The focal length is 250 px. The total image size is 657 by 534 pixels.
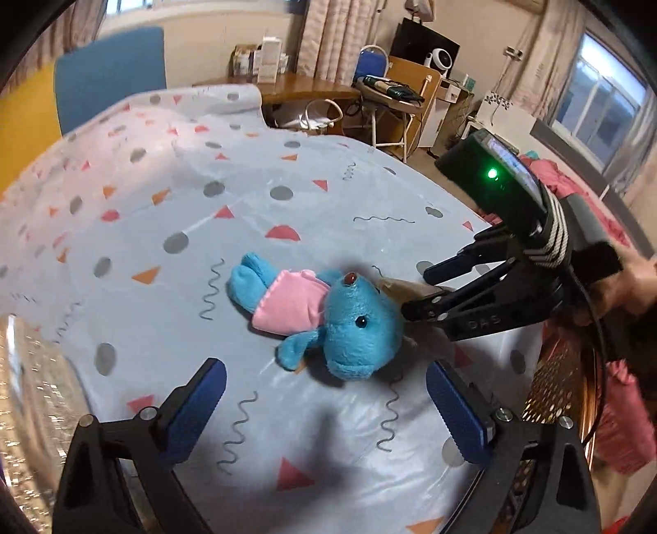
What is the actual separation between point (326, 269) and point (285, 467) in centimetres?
19.0

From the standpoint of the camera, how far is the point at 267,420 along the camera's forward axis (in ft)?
0.55

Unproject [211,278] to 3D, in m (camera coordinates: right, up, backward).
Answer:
(-0.112, 0.008, -0.230)

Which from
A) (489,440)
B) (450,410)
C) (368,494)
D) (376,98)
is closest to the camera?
(489,440)

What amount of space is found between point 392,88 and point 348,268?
140.8 centimetres

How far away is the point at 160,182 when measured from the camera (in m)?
0.28

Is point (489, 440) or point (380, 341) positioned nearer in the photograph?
point (489, 440)

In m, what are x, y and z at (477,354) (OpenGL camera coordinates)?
(0.165, -0.073, -0.230)

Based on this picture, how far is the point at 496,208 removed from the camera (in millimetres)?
98

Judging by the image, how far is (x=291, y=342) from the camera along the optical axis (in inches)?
7.46

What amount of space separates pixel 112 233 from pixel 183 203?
10.9cm

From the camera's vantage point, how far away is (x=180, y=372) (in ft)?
0.57

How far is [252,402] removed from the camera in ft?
0.57

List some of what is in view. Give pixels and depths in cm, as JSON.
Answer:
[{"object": "blue plush", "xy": [329, 316], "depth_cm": 17.7}]

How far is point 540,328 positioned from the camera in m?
0.26

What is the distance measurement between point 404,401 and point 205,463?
0.559 ft

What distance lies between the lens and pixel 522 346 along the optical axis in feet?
0.80

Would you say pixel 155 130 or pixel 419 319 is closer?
pixel 419 319
